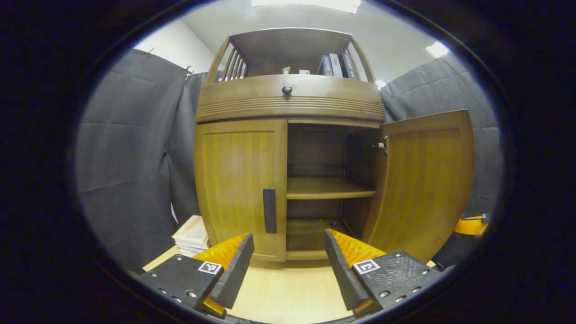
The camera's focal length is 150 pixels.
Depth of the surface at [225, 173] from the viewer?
375 millimetres from the camera.

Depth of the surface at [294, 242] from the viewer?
515 millimetres from the camera.

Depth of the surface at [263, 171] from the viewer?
371 millimetres from the camera.

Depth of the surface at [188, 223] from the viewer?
549 millimetres from the camera.

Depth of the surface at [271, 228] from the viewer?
355 millimetres from the camera.

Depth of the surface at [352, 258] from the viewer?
81 millimetres from the camera.

